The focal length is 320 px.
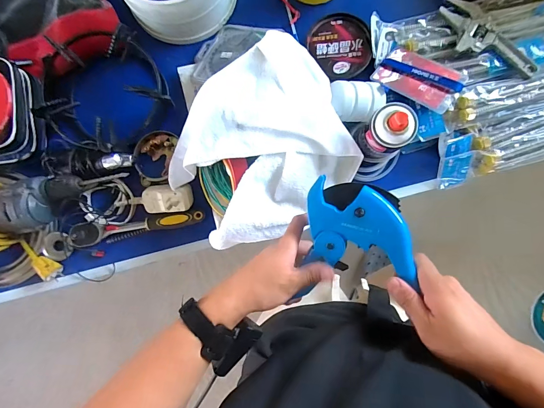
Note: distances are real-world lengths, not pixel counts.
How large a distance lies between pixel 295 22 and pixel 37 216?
1.917 ft

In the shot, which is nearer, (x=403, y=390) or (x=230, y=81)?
(x=403, y=390)

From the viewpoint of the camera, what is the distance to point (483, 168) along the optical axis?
59.8cm

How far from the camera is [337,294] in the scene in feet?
1.802

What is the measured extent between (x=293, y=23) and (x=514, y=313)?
1413 millimetres

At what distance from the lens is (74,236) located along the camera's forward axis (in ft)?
1.921

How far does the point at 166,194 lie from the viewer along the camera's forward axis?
56.2 centimetres

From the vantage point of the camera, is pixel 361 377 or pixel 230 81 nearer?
pixel 361 377

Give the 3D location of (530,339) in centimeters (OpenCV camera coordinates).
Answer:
(103.5, 54.3, 128.5)

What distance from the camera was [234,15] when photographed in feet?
2.046

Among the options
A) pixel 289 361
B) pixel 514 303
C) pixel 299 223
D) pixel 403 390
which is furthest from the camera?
pixel 514 303

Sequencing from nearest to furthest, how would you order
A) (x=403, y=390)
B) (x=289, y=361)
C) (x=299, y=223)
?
1. (x=403, y=390)
2. (x=289, y=361)
3. (x=299, y=223)

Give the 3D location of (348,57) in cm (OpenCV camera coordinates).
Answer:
(13.9, -26.8, 58.3)

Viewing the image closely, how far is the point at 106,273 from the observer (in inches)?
23.83

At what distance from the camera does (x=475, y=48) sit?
57.5cm

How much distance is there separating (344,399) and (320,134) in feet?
1.149

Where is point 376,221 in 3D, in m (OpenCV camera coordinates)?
(0.115, 0.019, 0.354)

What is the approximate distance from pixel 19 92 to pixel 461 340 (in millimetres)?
740

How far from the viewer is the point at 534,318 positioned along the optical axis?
1.346 meters

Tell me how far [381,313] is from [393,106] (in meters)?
0.282

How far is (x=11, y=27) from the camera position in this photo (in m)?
0.582

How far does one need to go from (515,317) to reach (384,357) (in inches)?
53.40

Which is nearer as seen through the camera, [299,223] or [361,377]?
[361,377]
